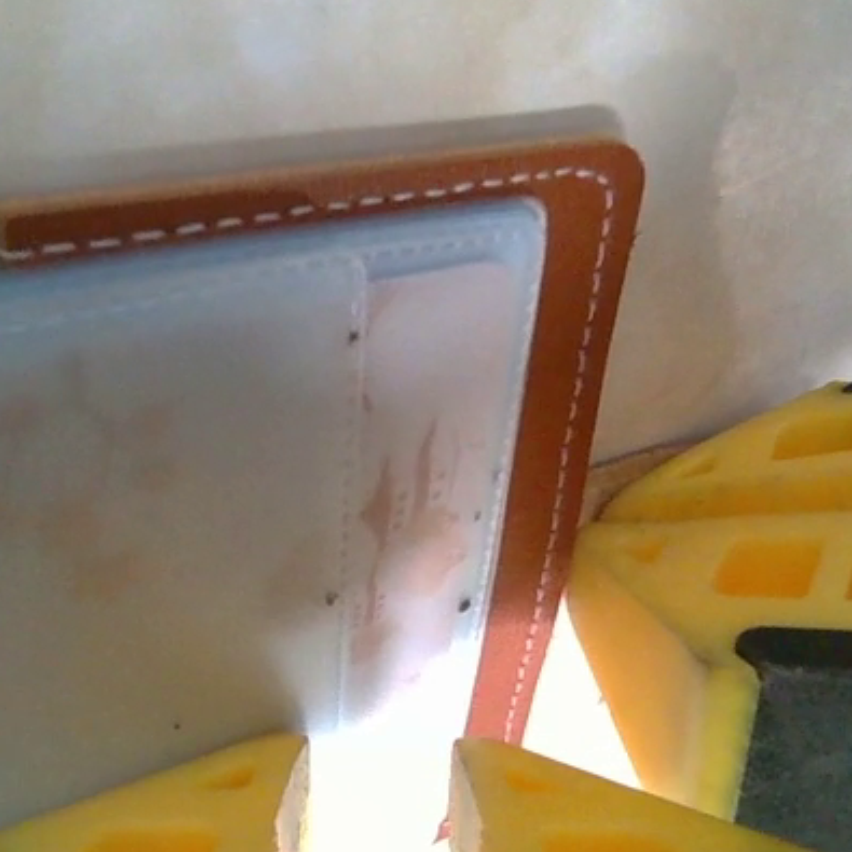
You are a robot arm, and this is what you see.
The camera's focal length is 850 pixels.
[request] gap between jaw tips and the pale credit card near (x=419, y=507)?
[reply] The pale credit card near (x=419, y=507) is 0.032 meters away.
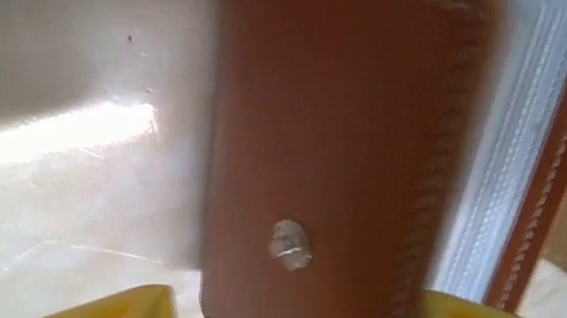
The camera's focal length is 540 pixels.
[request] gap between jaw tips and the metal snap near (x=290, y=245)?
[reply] The metal snap near (x=290, y=245) is 0.014 meters away.
